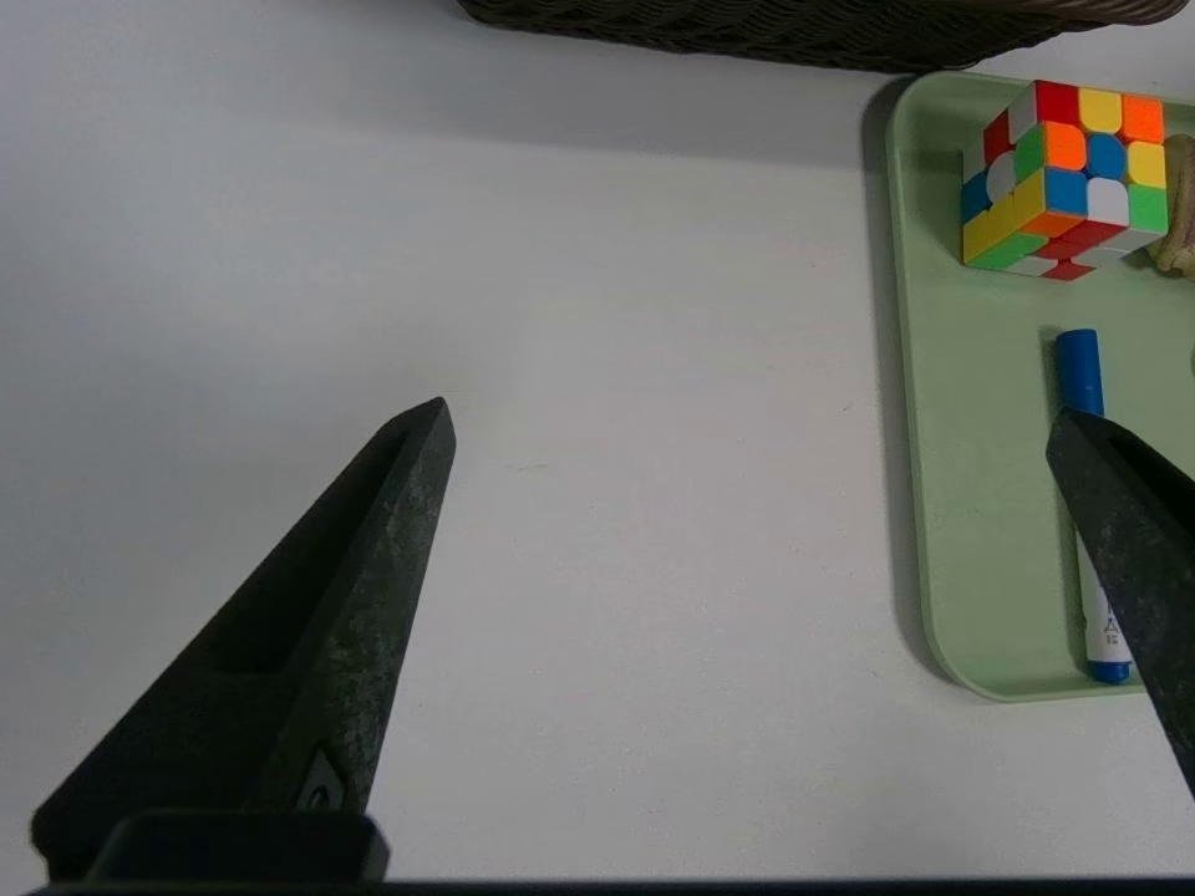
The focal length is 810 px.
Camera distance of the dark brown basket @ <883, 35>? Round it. 32 centimetres.
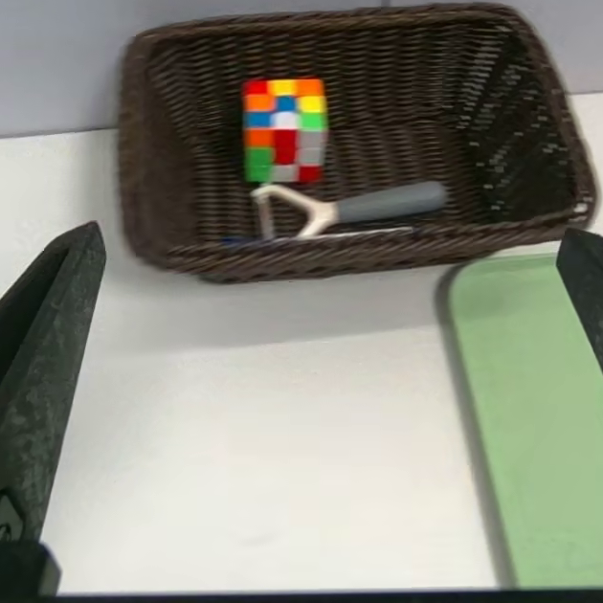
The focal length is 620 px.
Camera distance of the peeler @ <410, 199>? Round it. 45 centimetres.
